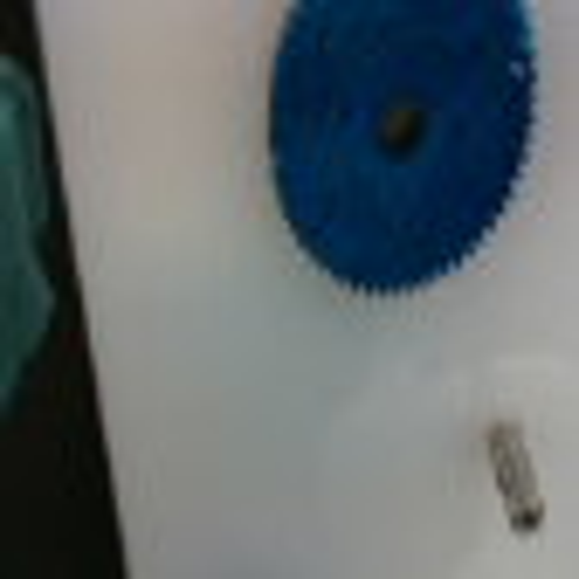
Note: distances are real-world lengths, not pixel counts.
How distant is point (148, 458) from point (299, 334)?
0.14 m

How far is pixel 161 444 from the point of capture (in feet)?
1.11

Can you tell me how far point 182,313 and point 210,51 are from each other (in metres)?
0.15

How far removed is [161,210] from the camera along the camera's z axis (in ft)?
0.92

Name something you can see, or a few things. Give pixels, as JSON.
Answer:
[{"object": "round blue disc", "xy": [403, 148]}]

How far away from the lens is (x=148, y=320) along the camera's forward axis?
30.3 centimetres

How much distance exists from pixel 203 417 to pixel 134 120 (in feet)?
0.61

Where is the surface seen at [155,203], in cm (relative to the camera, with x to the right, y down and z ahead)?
(-7.6, -4.7, 27.8)

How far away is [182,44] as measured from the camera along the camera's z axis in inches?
9.69

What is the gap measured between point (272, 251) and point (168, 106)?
9.5 cm

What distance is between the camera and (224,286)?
29.4cm

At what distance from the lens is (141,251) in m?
0.29

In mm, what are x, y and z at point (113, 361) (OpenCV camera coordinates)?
(-112, 45, 315)

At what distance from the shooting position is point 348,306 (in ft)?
0.95

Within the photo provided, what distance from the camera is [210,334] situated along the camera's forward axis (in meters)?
0.30
